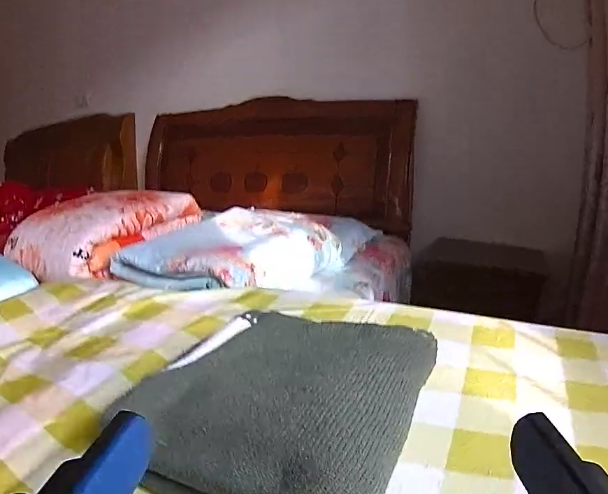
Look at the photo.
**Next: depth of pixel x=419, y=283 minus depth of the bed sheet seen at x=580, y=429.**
Approximately 1.33 meters.

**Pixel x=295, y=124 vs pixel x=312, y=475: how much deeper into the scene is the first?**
1.75 meters behind.

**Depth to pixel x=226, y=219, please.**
Pixel x=226, y=219 sits about 1.52 meters away.

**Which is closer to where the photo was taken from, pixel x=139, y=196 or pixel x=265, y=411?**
That would be pixel x=265, y=411.

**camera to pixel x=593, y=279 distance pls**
Somewhere near 1.18 meters.

